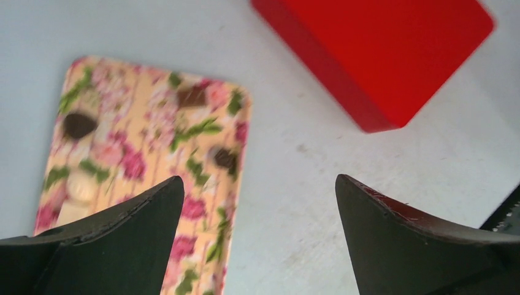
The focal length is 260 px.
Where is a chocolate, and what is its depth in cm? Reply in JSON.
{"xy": [80, 124], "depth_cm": 30.1}
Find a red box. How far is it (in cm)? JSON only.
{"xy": [383, 48], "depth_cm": 29.9}
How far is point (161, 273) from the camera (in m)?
0.12
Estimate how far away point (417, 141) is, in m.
0.38
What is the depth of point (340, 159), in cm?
35.8
